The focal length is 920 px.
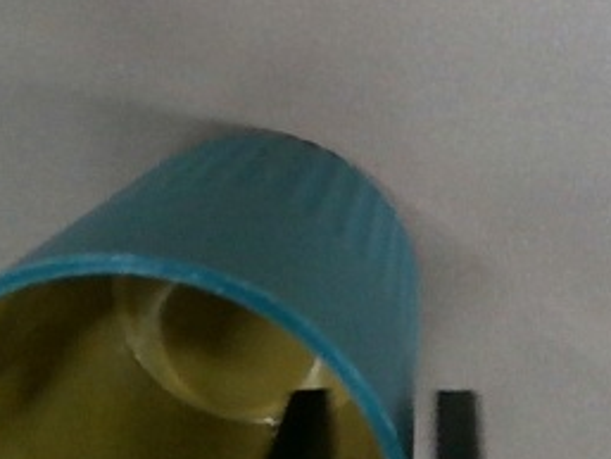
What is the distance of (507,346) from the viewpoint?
0.719ft

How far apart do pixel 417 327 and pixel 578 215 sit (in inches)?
1.79

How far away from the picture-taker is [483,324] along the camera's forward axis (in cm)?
21.9

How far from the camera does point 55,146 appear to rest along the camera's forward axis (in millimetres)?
220

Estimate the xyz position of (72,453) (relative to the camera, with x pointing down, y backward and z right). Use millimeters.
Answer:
(43, -194, -44)

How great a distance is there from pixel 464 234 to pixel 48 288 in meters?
0.089

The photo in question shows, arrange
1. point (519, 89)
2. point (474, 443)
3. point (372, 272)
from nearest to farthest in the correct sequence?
1. point (474, 443)
2. point (372, 272)
3. point (519, 89)

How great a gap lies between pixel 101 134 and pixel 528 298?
10.6cm

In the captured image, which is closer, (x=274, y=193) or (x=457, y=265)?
(x=274, y=193)

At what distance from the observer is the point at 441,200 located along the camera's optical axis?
211mm

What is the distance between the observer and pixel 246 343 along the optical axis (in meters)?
0.220

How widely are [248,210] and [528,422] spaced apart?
103 mm

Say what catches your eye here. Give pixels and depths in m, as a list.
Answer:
- cup [217,329]: 0.220 m

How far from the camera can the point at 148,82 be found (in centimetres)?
21.3

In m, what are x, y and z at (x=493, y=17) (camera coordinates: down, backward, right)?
(-0.047, -0.197, 0.041)

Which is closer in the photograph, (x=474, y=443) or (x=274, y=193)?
(x=474, y=443)

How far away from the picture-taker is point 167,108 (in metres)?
0.214

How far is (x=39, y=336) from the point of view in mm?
191
